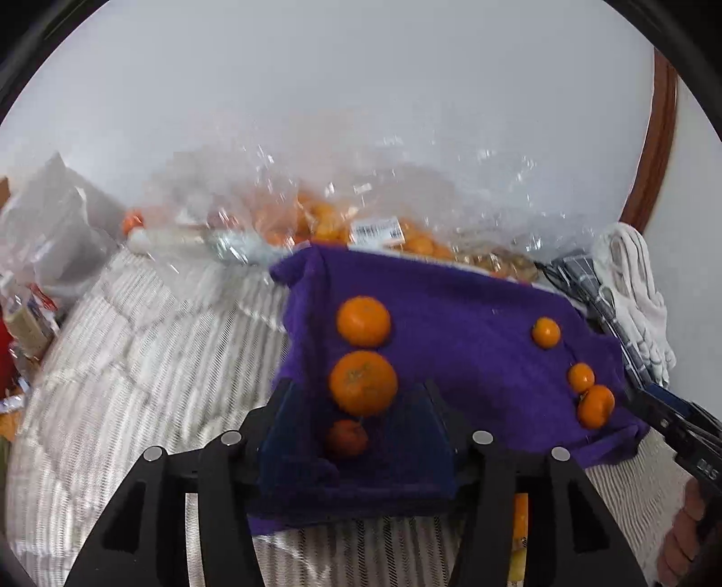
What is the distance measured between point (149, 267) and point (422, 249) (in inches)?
12.06

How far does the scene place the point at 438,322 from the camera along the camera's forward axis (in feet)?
0.821

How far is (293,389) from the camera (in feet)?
0.346

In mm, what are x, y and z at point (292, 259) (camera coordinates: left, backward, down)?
(55, -227, -45)

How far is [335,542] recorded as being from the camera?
110 mm

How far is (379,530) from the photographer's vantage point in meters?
0.118

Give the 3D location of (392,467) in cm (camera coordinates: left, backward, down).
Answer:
(-2.1, -14.4, 9.0)

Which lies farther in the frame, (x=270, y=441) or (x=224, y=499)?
(x=270, y=441)

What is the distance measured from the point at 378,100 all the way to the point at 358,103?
2.7cm

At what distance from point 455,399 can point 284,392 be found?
0.139m

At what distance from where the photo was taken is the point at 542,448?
0.165 meters

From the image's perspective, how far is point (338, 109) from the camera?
28.6cm

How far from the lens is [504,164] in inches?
11.56

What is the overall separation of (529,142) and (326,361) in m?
0.452

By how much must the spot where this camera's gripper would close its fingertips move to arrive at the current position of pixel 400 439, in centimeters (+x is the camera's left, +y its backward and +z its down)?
(-2.7, -2.8, 4.3)

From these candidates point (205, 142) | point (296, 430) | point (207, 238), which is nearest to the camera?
point (296, 430)

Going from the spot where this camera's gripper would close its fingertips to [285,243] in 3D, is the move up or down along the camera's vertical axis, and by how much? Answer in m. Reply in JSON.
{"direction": "up", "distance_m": 0.100}

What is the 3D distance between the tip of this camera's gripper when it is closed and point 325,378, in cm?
4.5

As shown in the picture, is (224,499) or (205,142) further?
(205,142)

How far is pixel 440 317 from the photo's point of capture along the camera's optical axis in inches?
10.05

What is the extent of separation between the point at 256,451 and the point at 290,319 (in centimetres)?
12.2

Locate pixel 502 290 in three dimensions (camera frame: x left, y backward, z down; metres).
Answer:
(-0.161, -0.279, -0.026)

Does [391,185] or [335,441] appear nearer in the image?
[335,441]

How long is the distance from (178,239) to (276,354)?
6.44 inches

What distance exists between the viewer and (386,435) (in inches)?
6.28

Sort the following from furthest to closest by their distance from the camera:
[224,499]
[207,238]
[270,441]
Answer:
[207,238] → [270,441] → [224,499]

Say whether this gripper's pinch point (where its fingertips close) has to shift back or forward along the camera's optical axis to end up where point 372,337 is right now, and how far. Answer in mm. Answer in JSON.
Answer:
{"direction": "forward", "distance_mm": 67}
